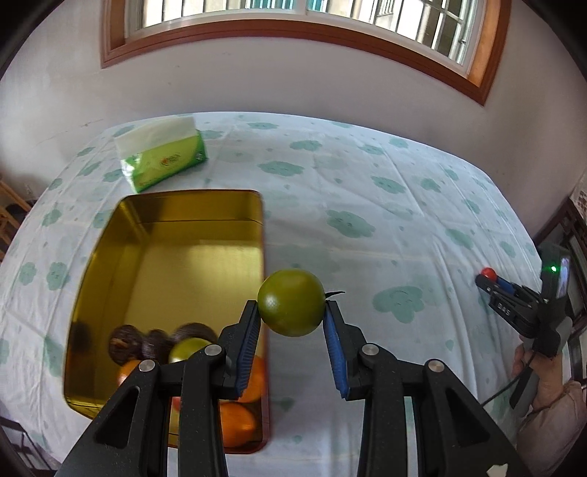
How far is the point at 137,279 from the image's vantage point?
0.203 metres

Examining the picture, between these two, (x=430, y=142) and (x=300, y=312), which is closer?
(x=300, y=312)

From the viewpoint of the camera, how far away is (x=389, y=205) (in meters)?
0.325

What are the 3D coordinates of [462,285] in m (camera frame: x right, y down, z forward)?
(0.240, 0.051, 0.249)

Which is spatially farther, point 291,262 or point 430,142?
point 430,142

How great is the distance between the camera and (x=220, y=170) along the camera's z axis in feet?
1.084

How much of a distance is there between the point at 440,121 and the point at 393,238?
2.486 feet

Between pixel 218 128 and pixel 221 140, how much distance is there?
0.213 ft

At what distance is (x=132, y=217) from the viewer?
22.8 centimetres

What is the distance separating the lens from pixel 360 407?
6.17 inches

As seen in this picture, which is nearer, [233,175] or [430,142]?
[233,175]

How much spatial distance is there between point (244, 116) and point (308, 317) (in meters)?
0.525

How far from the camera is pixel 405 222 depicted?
30.6cm

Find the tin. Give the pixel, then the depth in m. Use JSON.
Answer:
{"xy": [110, 235], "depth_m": 0.189}

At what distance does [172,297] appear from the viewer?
199mm

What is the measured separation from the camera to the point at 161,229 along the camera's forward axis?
0.802ft

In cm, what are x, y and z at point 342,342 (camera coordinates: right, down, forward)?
(1.9, 3.5, 7.9)

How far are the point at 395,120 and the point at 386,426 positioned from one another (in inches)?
35.49
